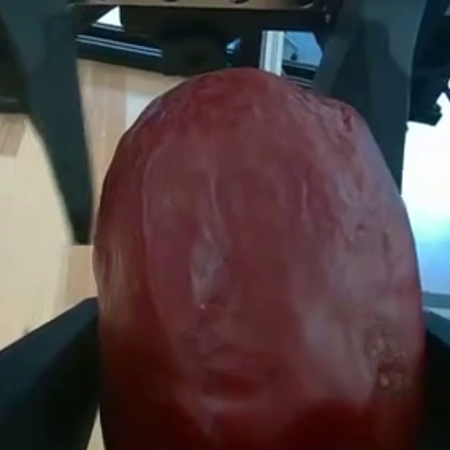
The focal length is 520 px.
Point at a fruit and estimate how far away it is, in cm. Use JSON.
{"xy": [257, 289], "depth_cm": 7.7}
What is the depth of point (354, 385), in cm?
7.4
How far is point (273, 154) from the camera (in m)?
0.083
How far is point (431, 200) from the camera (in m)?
2.297
